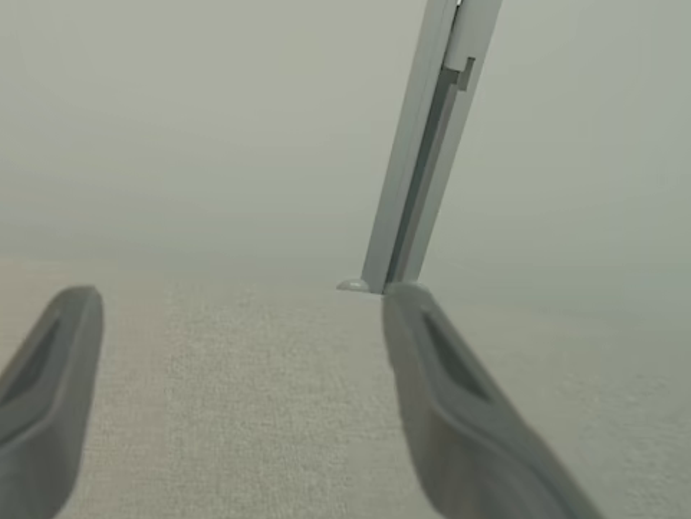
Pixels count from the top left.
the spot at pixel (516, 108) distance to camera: 75.6 cm.
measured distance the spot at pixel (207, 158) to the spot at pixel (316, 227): 14.3 cm.
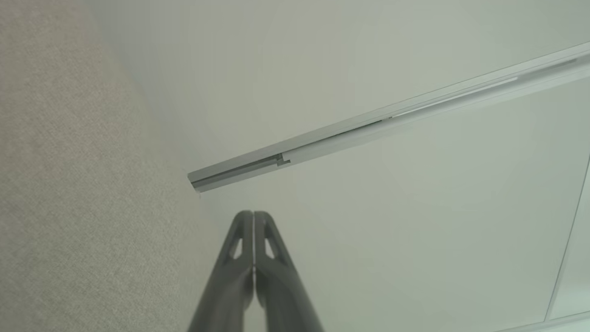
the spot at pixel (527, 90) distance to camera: 70.3 cm.
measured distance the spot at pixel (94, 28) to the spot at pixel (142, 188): 18.3 cm.
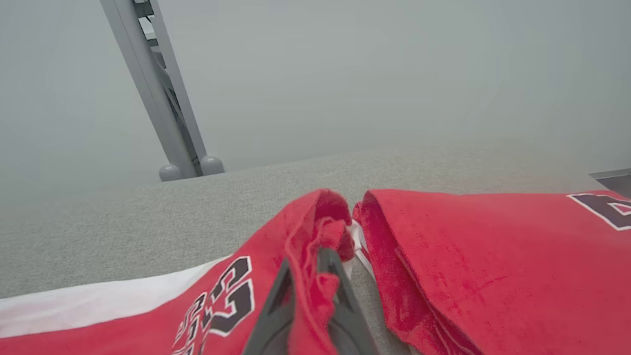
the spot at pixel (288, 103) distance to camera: 60.4 cm.
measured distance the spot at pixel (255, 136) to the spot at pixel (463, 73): 37.1 cm.
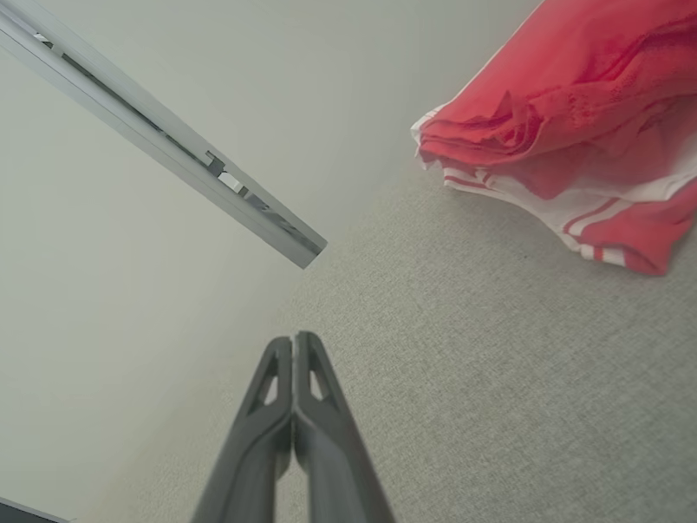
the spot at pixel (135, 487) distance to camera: 40.5 cm.
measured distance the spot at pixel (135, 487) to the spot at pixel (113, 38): 58.1 cm.
